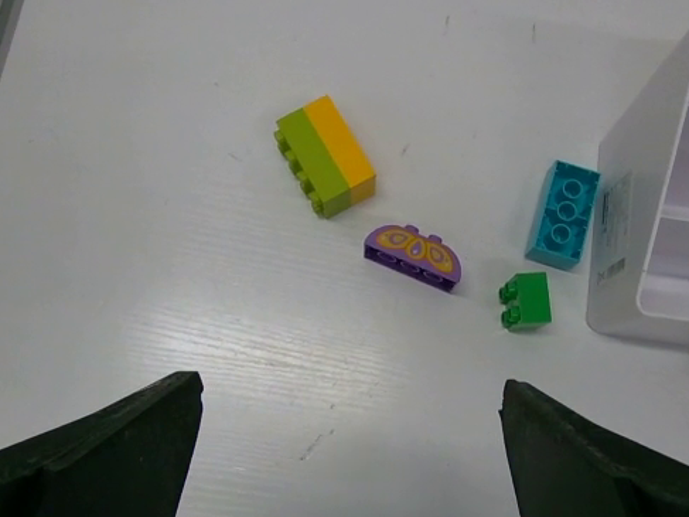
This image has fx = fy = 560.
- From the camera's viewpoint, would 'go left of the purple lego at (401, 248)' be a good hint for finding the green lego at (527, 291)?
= no
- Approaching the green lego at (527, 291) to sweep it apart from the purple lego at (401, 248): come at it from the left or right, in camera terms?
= left
